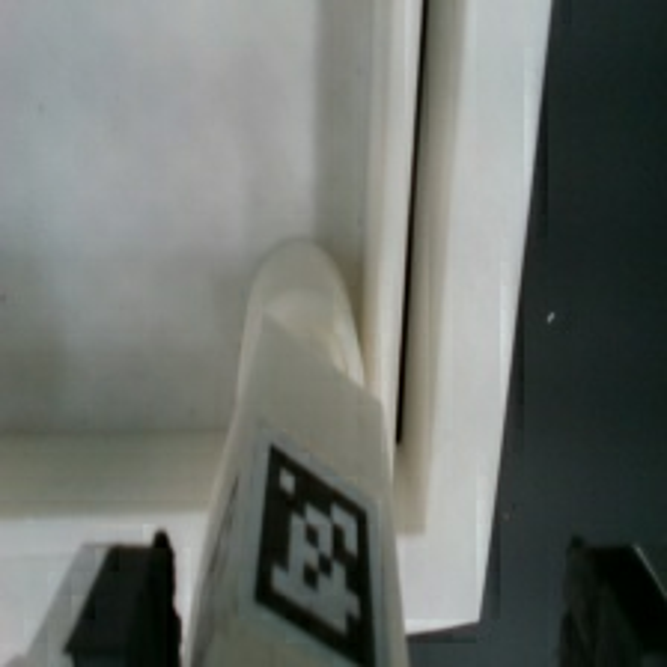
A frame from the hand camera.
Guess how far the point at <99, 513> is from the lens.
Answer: 11.9 centimetres
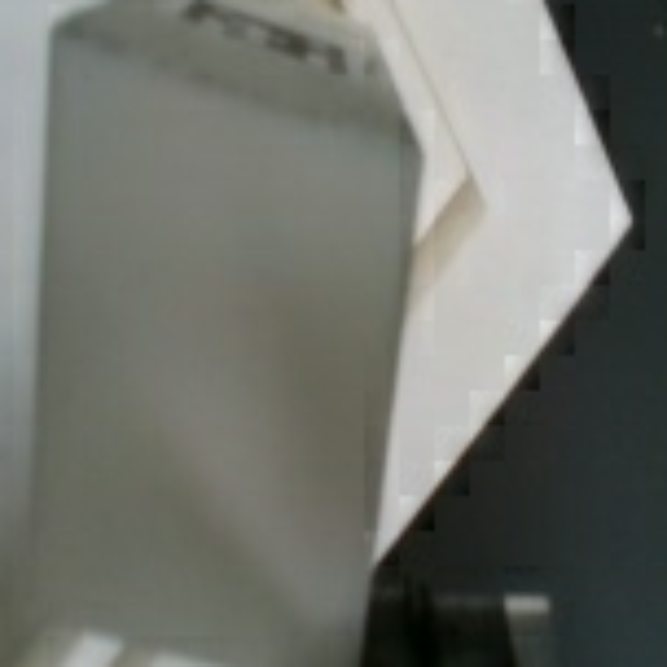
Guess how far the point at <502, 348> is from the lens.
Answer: 13.0 centimetres
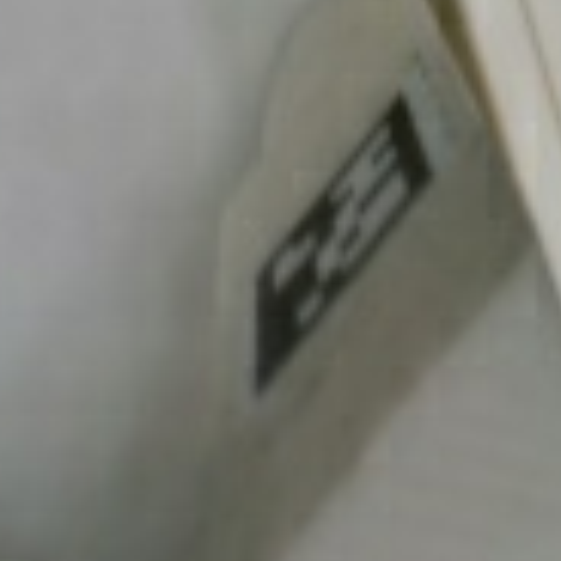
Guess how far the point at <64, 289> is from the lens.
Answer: 15.8 centimetres
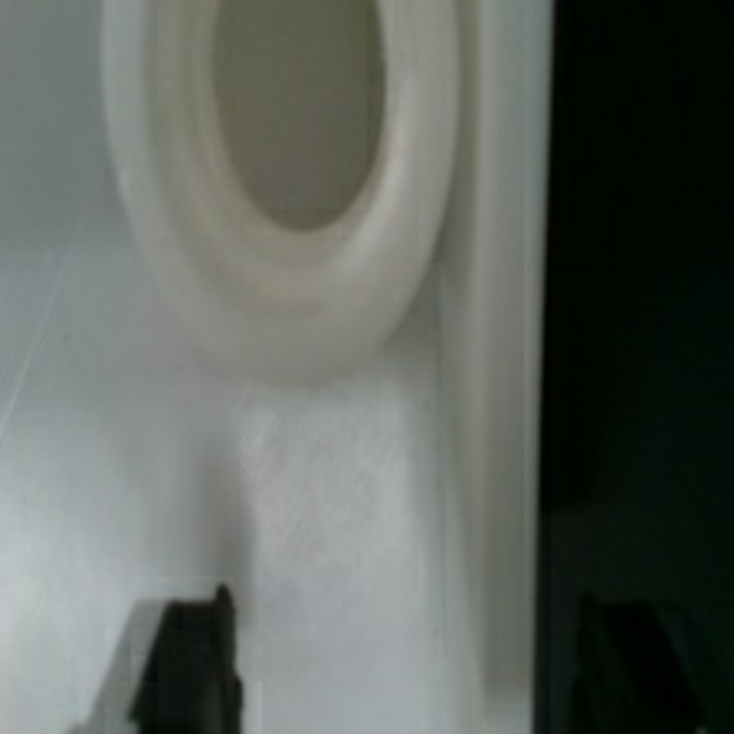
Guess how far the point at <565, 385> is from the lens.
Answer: 9.4 centimetres
